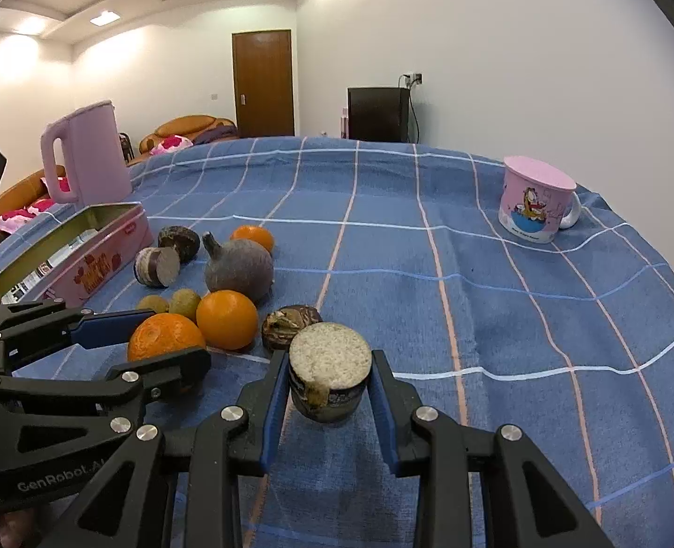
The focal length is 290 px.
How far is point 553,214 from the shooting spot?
0.863 feet

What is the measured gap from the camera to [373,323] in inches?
7.17

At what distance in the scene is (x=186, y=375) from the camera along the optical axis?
0.370 ft

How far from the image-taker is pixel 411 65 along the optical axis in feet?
4.502

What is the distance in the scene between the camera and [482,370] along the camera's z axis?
0.460ft

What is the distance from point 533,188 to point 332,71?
295.5cm

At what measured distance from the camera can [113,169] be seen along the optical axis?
40.7 centimetres

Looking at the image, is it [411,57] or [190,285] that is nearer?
[190,285]

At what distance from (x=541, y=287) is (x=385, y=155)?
0.284 m

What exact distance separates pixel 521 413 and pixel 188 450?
158 millimetres

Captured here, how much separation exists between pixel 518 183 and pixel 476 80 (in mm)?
1136

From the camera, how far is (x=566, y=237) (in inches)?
11.21

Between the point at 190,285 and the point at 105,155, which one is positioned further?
the point at 105,155

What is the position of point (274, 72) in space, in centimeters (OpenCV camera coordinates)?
(-89.1, -300.7, 346.3)

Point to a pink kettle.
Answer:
[86, 158]

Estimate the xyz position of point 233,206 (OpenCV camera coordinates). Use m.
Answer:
(-0.133, -0.088, 0.352)

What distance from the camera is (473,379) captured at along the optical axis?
0.137 m

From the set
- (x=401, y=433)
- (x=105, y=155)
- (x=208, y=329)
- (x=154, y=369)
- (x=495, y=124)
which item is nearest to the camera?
(x=401, y=433)
